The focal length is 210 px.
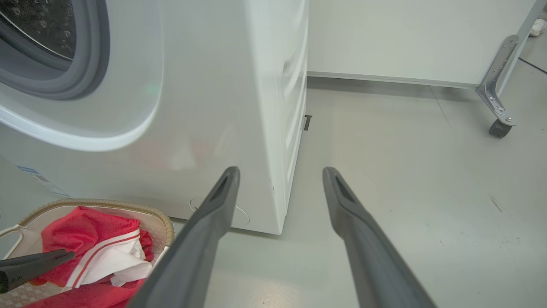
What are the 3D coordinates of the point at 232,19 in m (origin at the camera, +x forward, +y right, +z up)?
(0.140, -0.028, 0.091)

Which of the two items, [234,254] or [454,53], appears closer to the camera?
[234,254]

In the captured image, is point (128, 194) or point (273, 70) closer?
point (273, 70)

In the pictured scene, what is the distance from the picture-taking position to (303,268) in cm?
36.5

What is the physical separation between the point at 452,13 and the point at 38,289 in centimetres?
99.0

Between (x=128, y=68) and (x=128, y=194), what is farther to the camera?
(x=128, y=194)

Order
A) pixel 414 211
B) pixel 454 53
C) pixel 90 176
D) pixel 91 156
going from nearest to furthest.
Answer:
1. pixel 91 156
2. pixel 90 176
3. pixel 414 211
4. pixel 454 53

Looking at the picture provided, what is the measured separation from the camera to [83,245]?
0.28 meters

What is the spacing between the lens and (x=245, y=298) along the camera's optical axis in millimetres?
336

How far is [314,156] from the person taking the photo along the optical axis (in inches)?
21.78

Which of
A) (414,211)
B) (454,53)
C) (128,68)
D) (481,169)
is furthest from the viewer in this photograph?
(454,53)

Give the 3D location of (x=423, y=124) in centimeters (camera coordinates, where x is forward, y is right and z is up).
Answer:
(62.1, 44.0, 8.7)

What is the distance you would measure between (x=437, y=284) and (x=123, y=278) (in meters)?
0.49

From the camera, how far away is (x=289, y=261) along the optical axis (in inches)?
14.71

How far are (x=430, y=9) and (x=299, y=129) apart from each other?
469 mm

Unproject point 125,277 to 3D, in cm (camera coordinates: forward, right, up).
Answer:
(29.3, -21.4, -17.9)

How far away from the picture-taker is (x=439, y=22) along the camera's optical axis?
0.55 meters

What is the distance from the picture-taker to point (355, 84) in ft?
2.62

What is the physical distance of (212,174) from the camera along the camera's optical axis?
27.7cm

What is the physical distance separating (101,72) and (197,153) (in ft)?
0.42

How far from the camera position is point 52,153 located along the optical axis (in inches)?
12.69

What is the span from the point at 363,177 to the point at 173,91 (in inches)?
17.53

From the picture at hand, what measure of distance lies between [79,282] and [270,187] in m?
0.29
